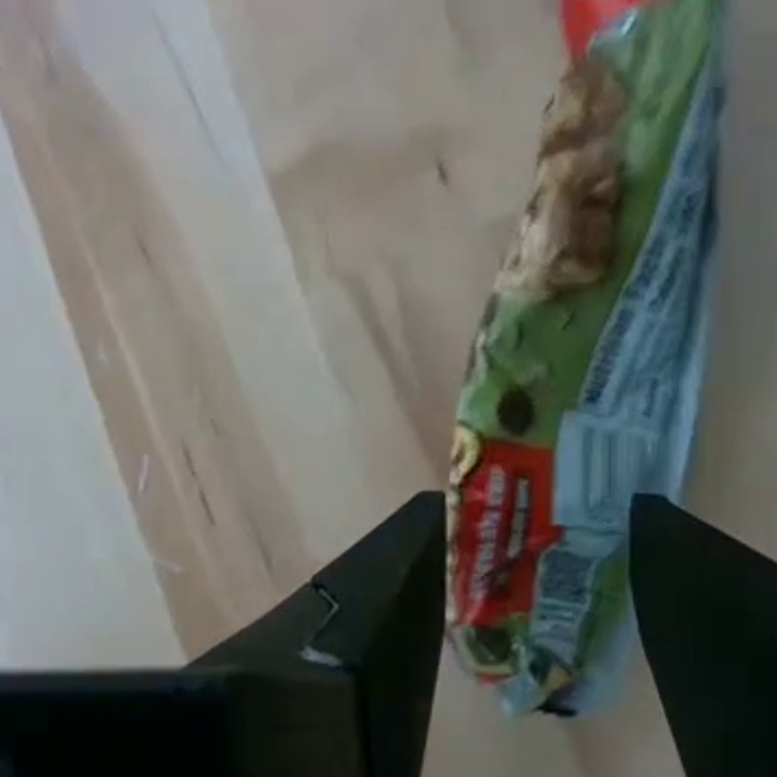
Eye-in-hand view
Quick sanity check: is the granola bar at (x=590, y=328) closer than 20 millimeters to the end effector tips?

No.

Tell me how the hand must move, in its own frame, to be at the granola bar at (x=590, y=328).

9 millimeters right, 27 millimeters up, 16 millimeters forward.

